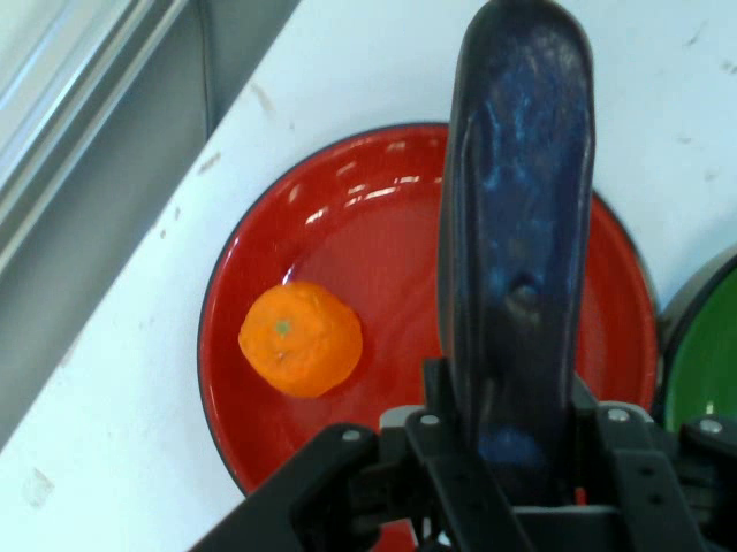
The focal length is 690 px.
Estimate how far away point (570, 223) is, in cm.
13.8
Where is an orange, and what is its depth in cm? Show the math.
Position in the image: (301, 339)
Edges: (268, 381), (335, 297)
Span in pixels = √((335 − 268)² + (381 − 297)²) = 107 px
Actual span ≈ 5.9 cm
Distance from the camera = focal length × actual span ÷ span in pixels = 690 × 5.9 ÷ 107 = 38.0 cm
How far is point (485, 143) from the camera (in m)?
0.136
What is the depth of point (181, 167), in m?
0.500
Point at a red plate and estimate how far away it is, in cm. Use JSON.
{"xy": [347, 223], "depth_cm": 42.2}
